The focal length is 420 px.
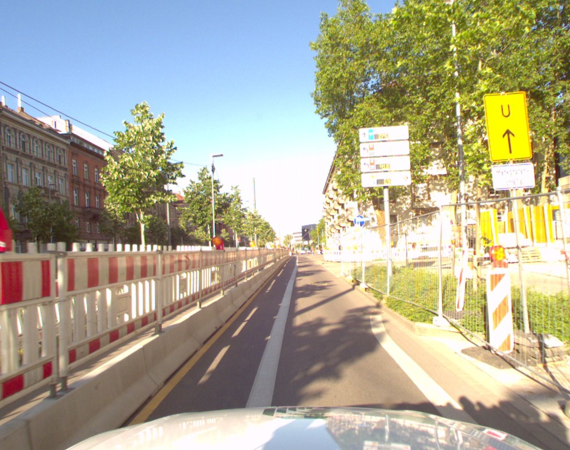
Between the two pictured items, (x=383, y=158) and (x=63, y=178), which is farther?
(x=63, y=178)

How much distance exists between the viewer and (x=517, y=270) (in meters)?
18.0

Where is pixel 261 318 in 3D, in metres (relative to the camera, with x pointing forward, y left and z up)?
(9.32, 0.53, -2.10)

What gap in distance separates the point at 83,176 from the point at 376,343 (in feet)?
195

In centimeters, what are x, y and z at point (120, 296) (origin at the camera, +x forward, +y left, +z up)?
(416, 165, -72)

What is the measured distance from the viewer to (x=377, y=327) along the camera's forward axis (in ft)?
26.0

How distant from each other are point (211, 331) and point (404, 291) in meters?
4.79

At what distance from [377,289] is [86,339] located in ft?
30.5

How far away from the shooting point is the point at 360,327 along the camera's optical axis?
26.0 ft

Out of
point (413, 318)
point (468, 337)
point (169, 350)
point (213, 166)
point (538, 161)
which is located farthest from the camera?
point (538, 161)

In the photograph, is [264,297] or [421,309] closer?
[421,309]

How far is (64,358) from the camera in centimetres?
310

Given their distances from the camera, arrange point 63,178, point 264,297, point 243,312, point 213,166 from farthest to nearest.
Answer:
point 63,178
point 213,166
point 264,297
point 243,312

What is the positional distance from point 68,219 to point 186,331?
142 feet

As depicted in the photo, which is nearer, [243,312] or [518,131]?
[518,131]

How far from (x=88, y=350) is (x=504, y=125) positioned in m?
5.58

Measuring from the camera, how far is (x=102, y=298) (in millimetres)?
3789

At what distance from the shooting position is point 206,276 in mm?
8012

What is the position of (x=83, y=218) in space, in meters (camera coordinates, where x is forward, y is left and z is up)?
(56.86, 27.31, 0.74)

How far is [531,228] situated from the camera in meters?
23.6

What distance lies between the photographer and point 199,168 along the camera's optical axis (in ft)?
74.7

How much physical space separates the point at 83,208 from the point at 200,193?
40.9 meters

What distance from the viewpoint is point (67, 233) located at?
4262cm
